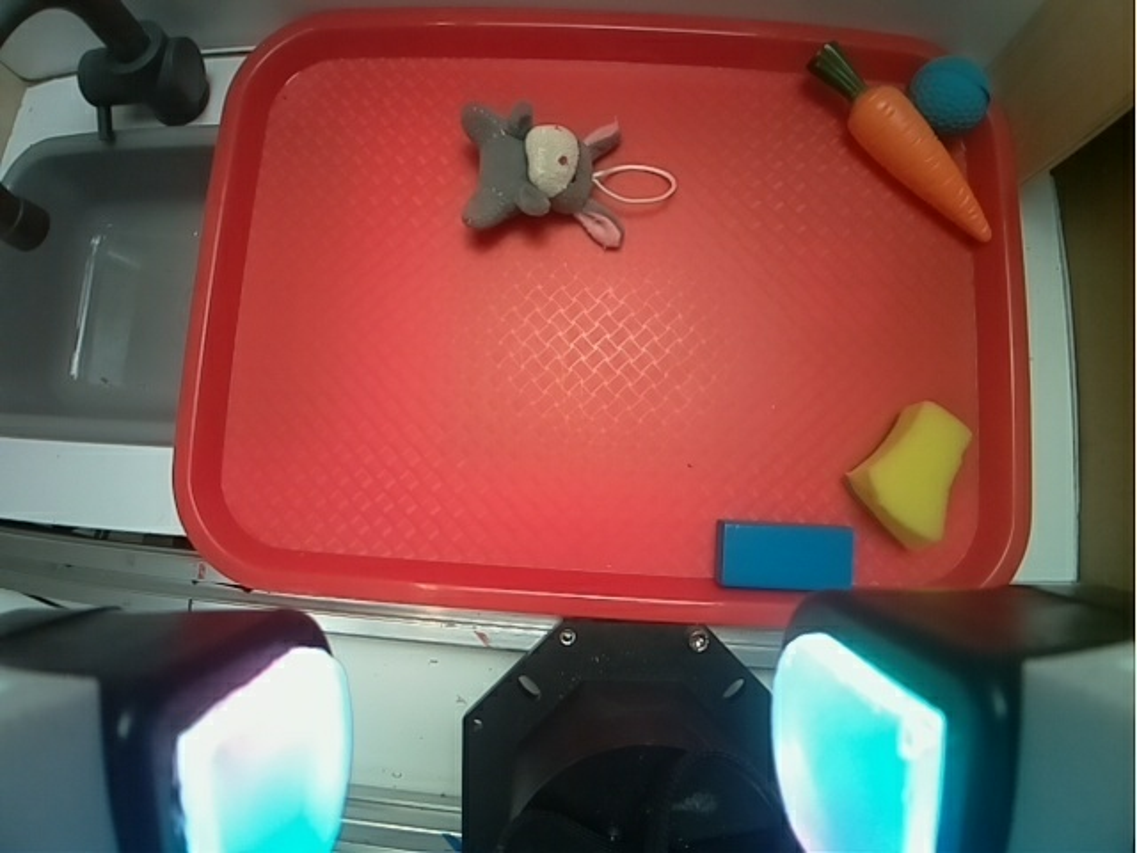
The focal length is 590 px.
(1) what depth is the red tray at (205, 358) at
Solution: From the viewpoint of this photo, the red tray at (205, 358) is 31.1 centimeters away.
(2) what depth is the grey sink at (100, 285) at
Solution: From the viewpoint of this photo, the grey sink at (100, 285) is 34.6 centimeters away.
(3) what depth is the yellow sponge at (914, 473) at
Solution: From the viewpoint of this photo, the yellow sponge at (914, 473) is 27.4 centimeters away.
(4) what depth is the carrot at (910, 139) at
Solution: From the viewpoint of this photo, the carrot at (910, 139) is 29.0 centimeters away.
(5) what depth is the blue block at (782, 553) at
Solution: From the viewpoint of this photo, the blue block at (782, 553) is 28.6 centimeters away.
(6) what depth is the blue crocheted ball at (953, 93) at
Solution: From the viewpoint of this photo, the blue crocheted ball at (953, 93) is 28.1 centimeters away.
